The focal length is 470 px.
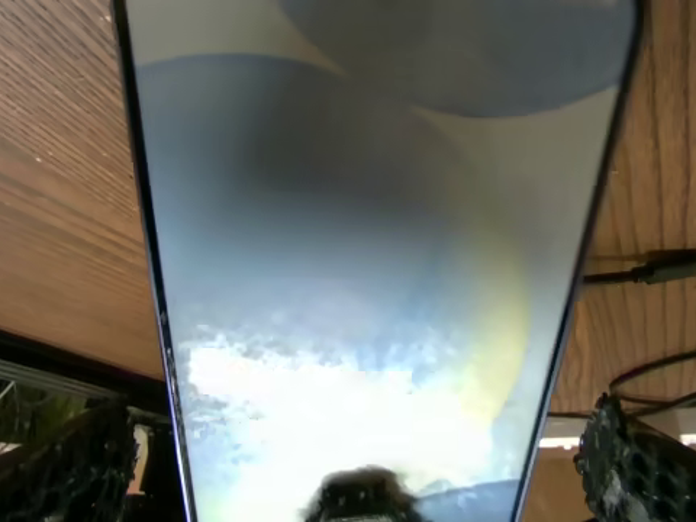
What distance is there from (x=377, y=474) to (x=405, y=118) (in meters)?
0.071

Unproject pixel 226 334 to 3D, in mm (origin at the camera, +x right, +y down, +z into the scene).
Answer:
(-20, 12, 78)

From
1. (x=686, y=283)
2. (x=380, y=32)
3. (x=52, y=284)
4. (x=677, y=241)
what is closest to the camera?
(x=380, y=32)

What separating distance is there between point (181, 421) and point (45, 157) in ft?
0.409

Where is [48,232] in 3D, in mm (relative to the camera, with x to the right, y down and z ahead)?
(-130, -12, 210)

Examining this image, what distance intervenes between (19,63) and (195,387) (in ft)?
0.353

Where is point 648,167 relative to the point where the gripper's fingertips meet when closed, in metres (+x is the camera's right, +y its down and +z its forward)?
(0.094, -0.064, 0.051)

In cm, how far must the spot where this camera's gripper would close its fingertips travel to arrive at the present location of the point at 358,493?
1.5

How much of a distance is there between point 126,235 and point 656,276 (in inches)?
8.97

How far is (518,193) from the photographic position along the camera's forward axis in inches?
2.85

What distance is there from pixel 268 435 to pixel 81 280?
0.207 m

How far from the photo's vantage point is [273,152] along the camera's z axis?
6.7 cm

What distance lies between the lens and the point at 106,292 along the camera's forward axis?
0.862ft

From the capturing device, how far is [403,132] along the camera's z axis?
66 millimetres

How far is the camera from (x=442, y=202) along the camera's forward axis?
0.234 feet

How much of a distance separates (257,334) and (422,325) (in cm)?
2.8

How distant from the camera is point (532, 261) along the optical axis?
7.9cm

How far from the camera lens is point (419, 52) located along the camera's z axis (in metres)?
0.062

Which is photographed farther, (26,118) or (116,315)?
(116,315)

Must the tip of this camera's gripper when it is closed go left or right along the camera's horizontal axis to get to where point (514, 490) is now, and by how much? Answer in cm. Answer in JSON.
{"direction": "right", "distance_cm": 3.6}

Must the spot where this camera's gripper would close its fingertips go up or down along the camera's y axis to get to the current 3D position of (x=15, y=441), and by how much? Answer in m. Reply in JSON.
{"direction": "down", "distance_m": 0.451}

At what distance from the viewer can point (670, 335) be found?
271mm

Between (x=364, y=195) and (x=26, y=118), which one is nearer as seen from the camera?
(x=364, y=195)

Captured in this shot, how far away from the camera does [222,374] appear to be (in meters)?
0.082

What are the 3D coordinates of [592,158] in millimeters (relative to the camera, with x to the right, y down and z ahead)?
(38, -16, 72)

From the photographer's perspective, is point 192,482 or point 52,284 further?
point 52,284

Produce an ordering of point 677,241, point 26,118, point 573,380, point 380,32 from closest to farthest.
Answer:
point 380,32 < point 26,118 < point 677,241 < point 573,380
